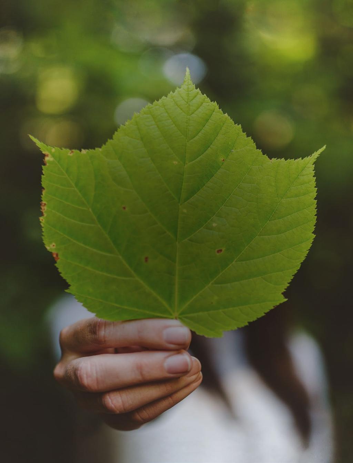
### how far away is the spot at (162, 374) from the green leaf at (178, 217)
(Unit: centimetres) Tell me briefly.
8.0 centimeters

### The green leaf — depth (centimetres)? Tell me briefly.
24.4 centimeters, roughly.

### What depth would a depth sensor at the camera report for the spot at (111, 258) (centimetres)? Tell me briefly.
Depth: 24.6 centimeters.

### What is the distance between the camera and the spot at (162, 374) (centimetres)? Tell me briefly.
Maybe 27.1 centimeters.

### Camera distance of the spot at (166, 250) (centimetres)? Tell me briefly.
Roughly 24.8 centimeters from the viewpoint.

### Taking 50 centimeters as the threshold, is the spot at (278, 283) beyond it from the camera?
no

### how far between the spot at (166, 250) and the spot at (278, 283)
(Unit: centimetres) Tell me briefly.
Somewhere around 5.2 centimeters.

